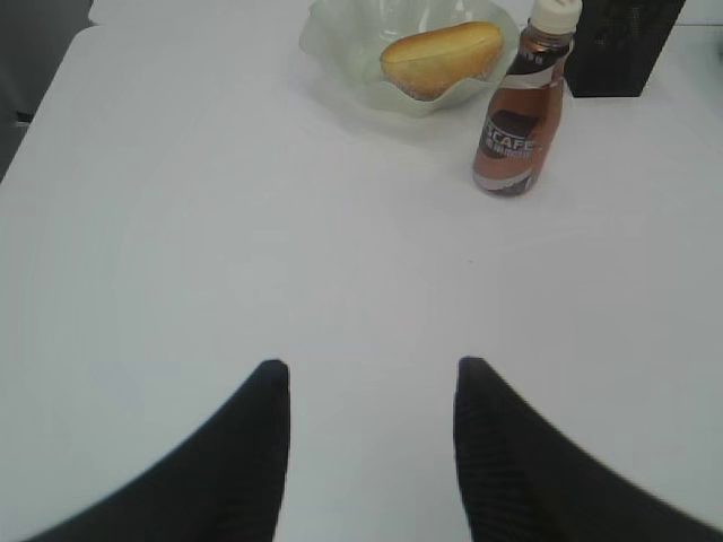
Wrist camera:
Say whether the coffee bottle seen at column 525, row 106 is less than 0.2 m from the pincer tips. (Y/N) N
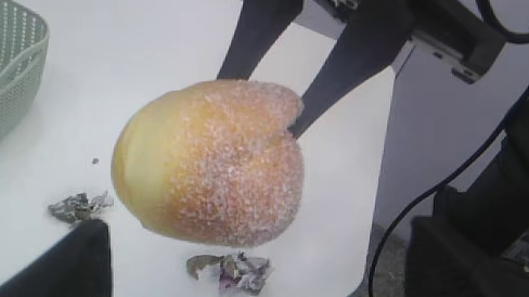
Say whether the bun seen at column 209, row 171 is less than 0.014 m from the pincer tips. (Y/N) N
